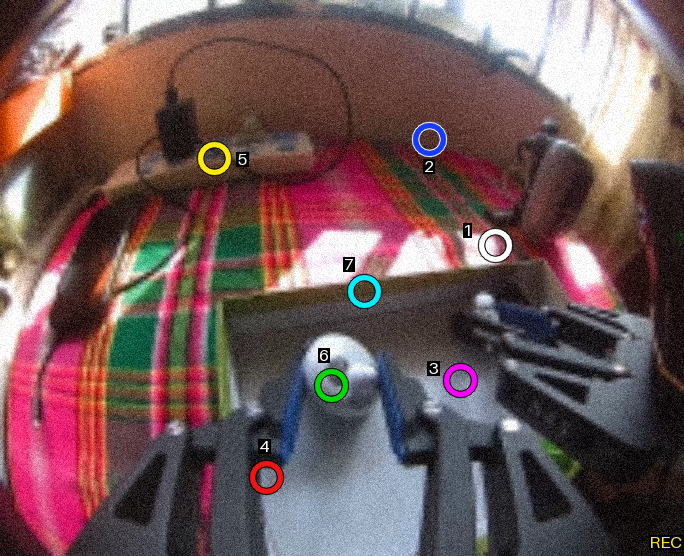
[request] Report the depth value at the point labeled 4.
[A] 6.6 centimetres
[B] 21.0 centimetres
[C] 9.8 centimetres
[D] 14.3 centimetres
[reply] C
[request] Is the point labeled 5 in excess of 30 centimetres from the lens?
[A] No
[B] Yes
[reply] A
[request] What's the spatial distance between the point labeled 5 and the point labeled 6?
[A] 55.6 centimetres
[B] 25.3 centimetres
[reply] B
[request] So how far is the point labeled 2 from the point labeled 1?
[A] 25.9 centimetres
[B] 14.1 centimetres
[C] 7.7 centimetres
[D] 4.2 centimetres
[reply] A
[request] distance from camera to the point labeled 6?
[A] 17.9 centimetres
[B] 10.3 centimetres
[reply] B
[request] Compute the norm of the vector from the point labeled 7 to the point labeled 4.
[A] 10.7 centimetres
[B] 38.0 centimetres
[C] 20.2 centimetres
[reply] A
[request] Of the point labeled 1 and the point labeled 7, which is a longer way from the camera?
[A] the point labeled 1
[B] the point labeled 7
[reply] A
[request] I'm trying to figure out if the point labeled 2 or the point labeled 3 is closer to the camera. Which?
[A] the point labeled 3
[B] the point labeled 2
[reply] A
